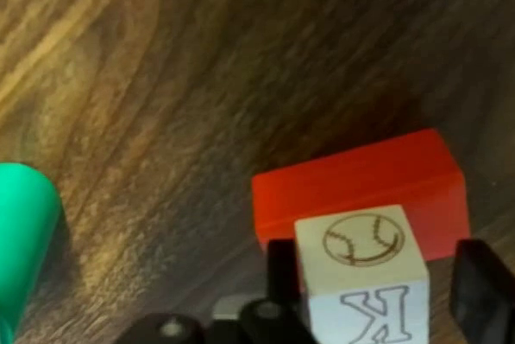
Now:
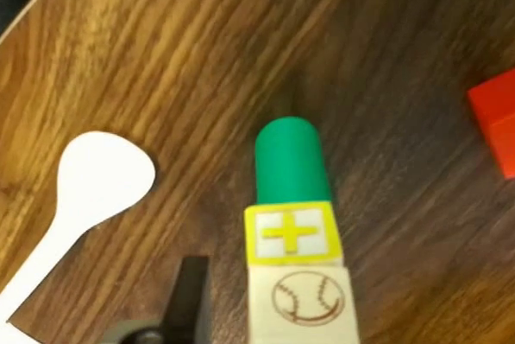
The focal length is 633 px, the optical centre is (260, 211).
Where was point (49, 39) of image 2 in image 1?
out of view
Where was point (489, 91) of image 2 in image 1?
[274, 182]
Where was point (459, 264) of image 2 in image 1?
out of view
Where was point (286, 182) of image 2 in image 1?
out of view
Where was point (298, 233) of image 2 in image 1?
out of view
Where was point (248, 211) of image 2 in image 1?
out of view
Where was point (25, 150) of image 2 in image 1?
out of view
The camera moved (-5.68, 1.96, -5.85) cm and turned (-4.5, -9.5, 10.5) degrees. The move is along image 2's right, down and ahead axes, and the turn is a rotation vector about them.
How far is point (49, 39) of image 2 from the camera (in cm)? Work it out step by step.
Match in image 1: out of view, so can't triangulate
Depth ≈ 23.7 cm
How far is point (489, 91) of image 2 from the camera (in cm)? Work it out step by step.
Match in image 1: (274, 182)
Lens distortion: small
Without the rotation = (274, 182) rotated by (4.5, 9.5, -10.5) degrees = (370, 119)
Parallax in x = 370 − 489 = -119 px
Pixels from centre = 370 − 260 = 110 px
Depth = (focal length × move right − pixels from centre × move ahead) ÷ parallax = (633 × (-5.68) − 110 × (-5.85)) ÷ (-119) = (-3595.44 − (-643.5)) ÷ (-119) = -2951.94 ÷ (-119) = 24.8 cm
